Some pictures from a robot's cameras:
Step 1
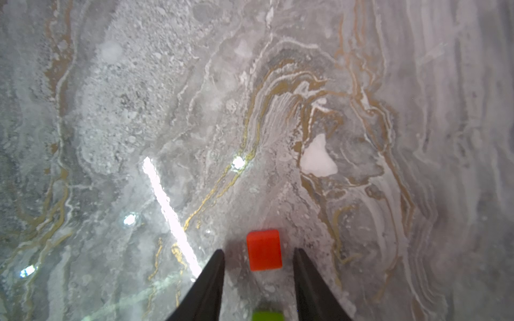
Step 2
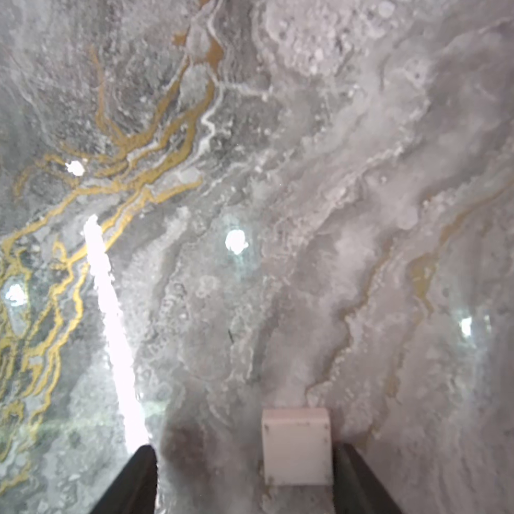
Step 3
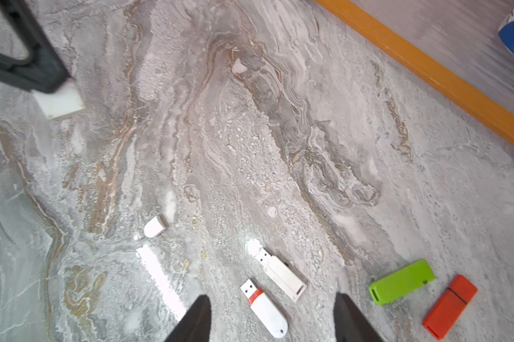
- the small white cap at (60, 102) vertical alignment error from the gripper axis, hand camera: Up 6.3 centimeters.
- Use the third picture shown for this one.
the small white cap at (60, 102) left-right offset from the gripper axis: Left 10.8 centimeters.
